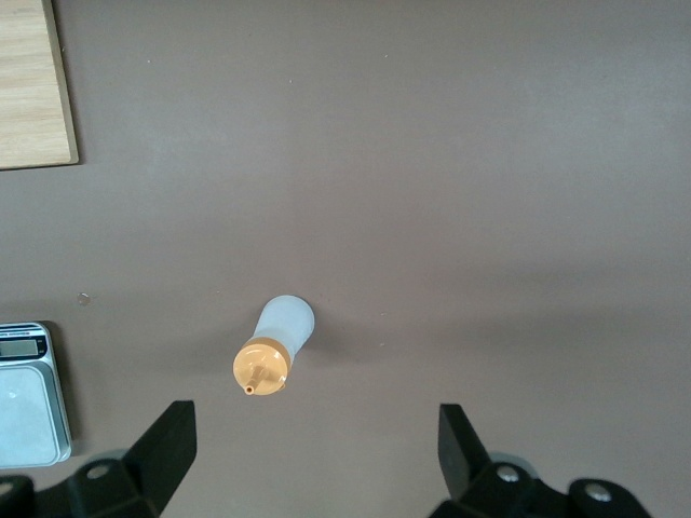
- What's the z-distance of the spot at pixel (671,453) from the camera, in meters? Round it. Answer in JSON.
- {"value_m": 0.57}
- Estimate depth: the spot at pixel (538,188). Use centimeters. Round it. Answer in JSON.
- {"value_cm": 52}
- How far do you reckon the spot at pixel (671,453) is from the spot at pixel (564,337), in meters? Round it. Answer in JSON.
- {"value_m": 0.23}
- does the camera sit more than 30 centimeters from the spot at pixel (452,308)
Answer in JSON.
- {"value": true}
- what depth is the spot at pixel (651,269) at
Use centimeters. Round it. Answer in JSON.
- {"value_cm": 53}
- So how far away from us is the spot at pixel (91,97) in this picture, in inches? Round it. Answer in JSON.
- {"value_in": 20}
